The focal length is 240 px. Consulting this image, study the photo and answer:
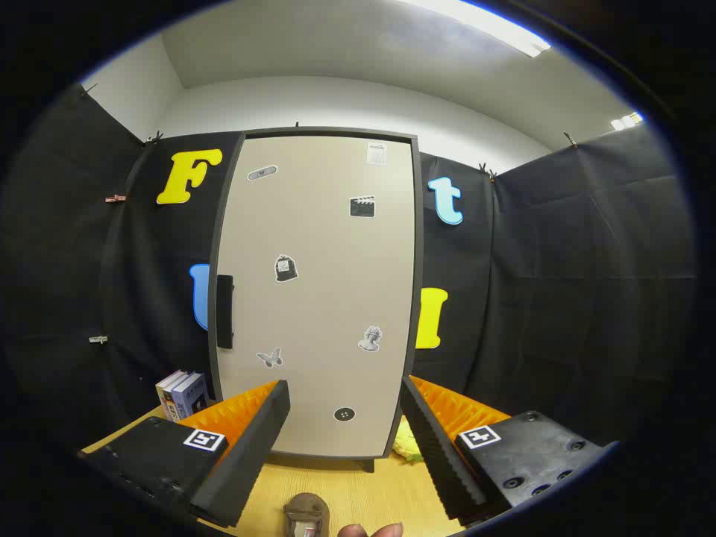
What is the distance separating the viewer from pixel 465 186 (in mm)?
1167

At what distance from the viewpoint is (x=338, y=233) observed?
1.384ft

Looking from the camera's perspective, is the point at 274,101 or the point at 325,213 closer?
the point at 325,213

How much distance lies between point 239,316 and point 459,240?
3.442ft

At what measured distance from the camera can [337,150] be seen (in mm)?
437

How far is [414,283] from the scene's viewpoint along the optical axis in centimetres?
41.5

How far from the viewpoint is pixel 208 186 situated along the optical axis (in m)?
0.921

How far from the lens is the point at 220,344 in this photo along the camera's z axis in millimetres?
382

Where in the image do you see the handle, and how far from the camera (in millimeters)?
(224, 311), 387 millimeters

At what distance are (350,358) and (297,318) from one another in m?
0.123

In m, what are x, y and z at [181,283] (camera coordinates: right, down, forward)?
(-0.745, 0.066, 0.841)

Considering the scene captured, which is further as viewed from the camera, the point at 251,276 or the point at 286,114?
the point at 286,114

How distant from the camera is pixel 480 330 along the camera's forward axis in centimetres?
111.6

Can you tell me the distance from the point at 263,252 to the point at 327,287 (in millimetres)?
137

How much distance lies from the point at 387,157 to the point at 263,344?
0.472 metres

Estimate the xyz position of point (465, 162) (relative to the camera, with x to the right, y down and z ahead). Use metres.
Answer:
(0.707, -0.796, 1.343)

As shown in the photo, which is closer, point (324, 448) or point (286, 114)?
point (324, 448)

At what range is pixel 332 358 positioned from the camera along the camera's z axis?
403 millimetres
